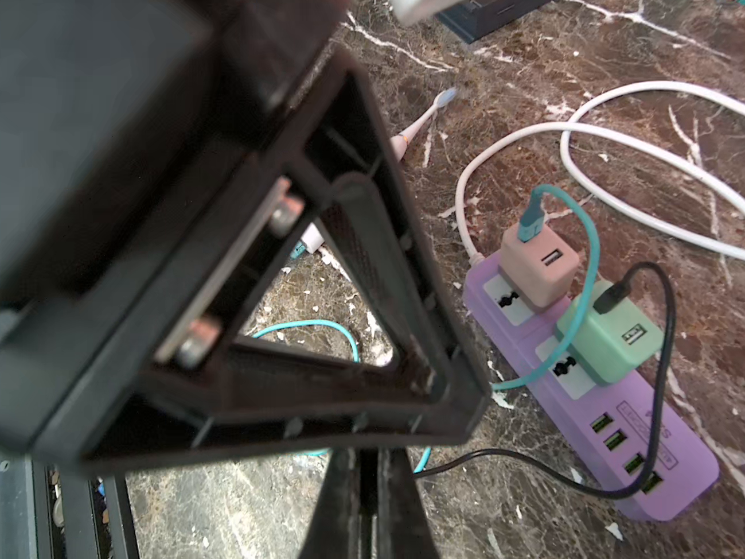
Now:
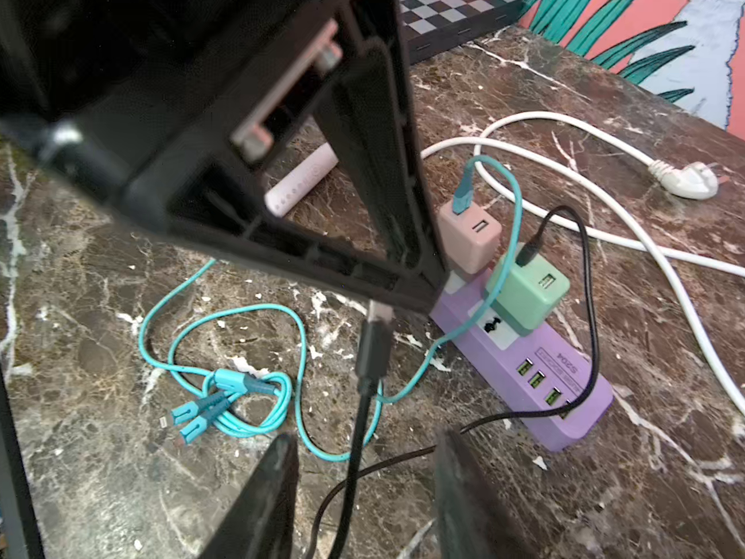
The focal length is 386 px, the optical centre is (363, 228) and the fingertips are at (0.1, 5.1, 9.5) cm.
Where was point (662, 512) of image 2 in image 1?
out of view
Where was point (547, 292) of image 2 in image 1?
[632, 350]
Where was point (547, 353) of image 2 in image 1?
[633, 409]
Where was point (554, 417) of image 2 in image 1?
[633, 495]
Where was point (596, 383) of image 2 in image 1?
[697, 453]
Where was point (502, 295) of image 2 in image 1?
[577, 341]
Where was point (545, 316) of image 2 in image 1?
[630, 369]
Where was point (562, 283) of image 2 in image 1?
[654, 338]
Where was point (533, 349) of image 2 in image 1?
[614, 402]
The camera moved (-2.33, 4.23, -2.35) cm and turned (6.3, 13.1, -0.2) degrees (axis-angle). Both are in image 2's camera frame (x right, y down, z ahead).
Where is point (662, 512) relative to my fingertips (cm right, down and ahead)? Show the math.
Same point in image 1: out of view, so can't triangulate
Depth ≈ 23.3 cm
Right of the camera ≈ 18.2 cm
Down from the camera ≈ 16.0 cm
From the fingertips = (right, down, depth) − fingertips = (18.2, 16.0, 23.3) − (0.1, 5.1, 9.5) = (18.1, 10.9, 13.8) cm
Would the fingertips close on that exact spot? no
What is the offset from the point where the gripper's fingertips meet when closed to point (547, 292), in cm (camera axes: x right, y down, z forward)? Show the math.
Same point in image 1: (632, 350)
Lens distortion: small
With the camera's turn undone = (632, 350) rotated by (-6.3, -13.1, 0.2) degrees = (524, 381)
Disparity in y = 381 − 292 = 89 px
Pixels from centre = 381 − 228 = 153 px
Depth = (focal length × move down − pixels from centre × move ahead) ÷ disparity = (386 × 4.23 − 153 × (-2.35)) ÷ 89 = (1632.78 − (-359.55)) ÷ 89 = 1992.33 ÷ 89 = 22.4 cm
Right of the camera ≈ 10.7 cm
Down from the camera ≈ 3.5 cm
From the fingertips = (right, down, depth) − fingertips = (10.7, 3.5, 22.4) − (0.1, 5.1, 9.5) = (10.6, -1.6, 12.9) cm
Would the fingertips close on that exact spot? no
